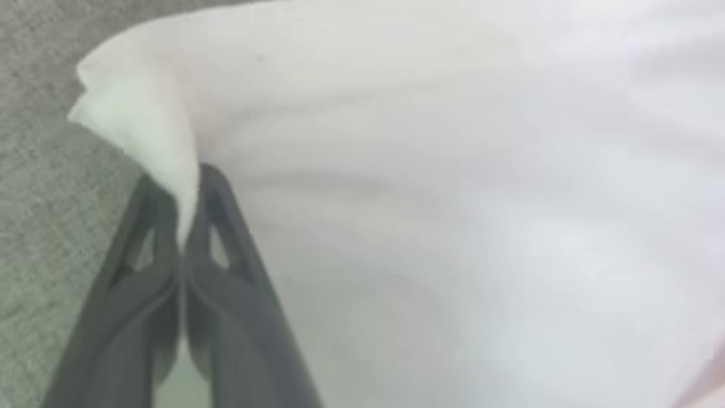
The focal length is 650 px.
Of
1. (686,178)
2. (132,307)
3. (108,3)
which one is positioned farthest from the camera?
(686,178)

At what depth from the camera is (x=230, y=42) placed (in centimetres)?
10.6

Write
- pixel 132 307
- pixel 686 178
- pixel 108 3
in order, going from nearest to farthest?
pixel 132 307
pixel 108 3
pixel 686 178

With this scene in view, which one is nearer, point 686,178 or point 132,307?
point 132,307

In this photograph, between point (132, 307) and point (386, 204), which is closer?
point (132, 307)

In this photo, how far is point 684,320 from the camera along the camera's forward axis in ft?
0.418

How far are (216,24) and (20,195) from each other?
45 mm

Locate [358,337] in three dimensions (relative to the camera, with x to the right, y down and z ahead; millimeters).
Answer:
(-1, 23, 118)

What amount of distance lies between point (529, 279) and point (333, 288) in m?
0.033

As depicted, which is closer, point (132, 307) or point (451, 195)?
point (132, 307)

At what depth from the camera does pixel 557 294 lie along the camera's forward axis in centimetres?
12.3

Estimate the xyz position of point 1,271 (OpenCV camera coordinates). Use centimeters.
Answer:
(-6.1, 1.2, 10.2)

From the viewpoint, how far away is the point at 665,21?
0.122m

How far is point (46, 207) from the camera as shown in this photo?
0.336ft

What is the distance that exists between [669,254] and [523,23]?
1.86 inches

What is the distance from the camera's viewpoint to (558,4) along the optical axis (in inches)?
4.64

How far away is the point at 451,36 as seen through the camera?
4.53 inches

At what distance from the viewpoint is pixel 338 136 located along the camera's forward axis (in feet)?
0.371

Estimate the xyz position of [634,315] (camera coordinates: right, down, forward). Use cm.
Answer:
(4.5, 1.9, 12.6)

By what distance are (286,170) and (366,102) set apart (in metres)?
0.018

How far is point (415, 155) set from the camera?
11.6 cm

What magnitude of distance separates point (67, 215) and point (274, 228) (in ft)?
0.117

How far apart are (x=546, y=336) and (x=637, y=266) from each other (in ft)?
0.064
